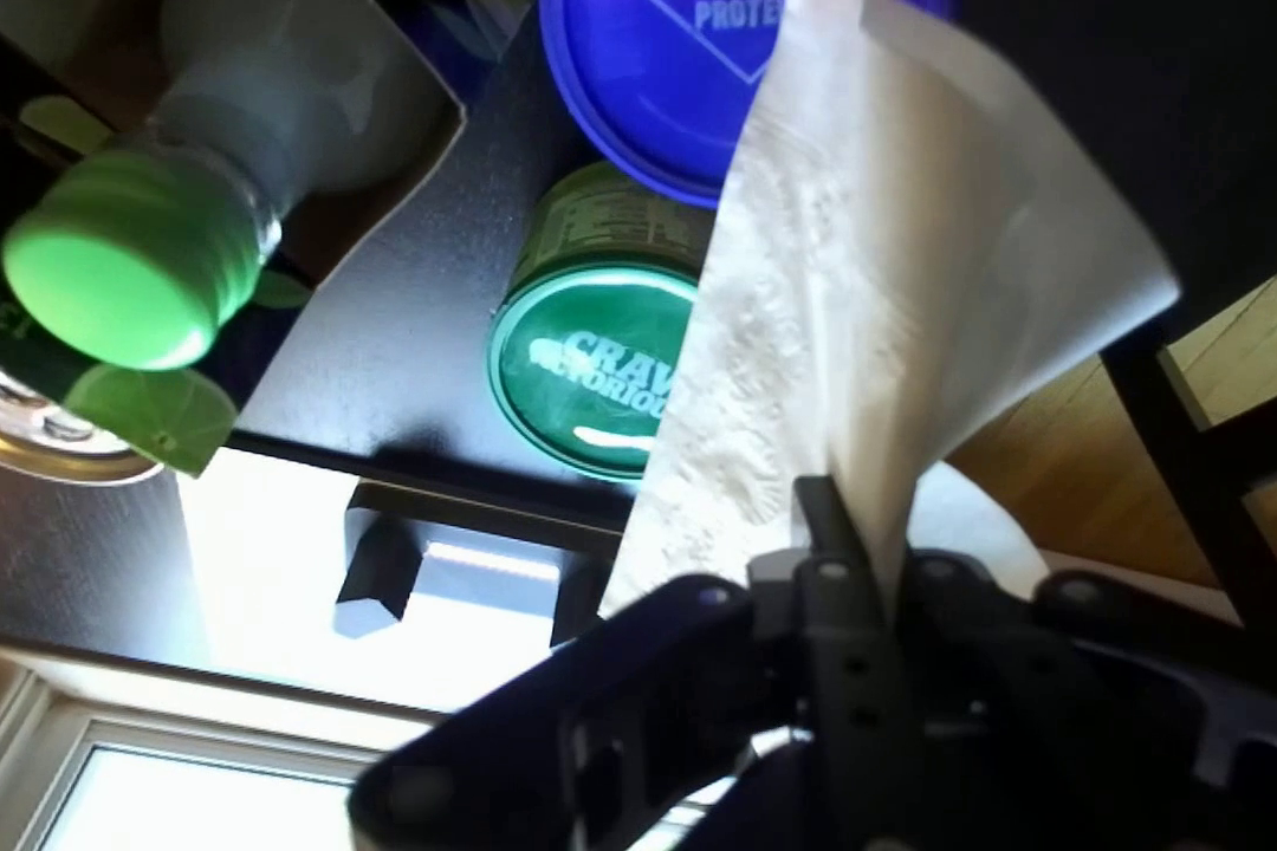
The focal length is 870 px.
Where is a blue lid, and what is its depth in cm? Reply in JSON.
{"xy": [660, 60], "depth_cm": 19.2}
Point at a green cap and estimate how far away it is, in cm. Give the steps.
Pixel: (129, 255)
Edges: (67, 342), (204, 169)
Size in the image = √((204 - 67)² + (342 - 169)²) = 221 px
Actual size ≈ 3.1 cm
Depth = focal length · actual size / size in the image = 870 · 3.1 / 221 = 12.2 cm
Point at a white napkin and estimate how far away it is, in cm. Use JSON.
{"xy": [933, 264], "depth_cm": 14.5}
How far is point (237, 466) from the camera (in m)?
0.39
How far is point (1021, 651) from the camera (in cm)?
10.1
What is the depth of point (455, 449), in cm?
38.3
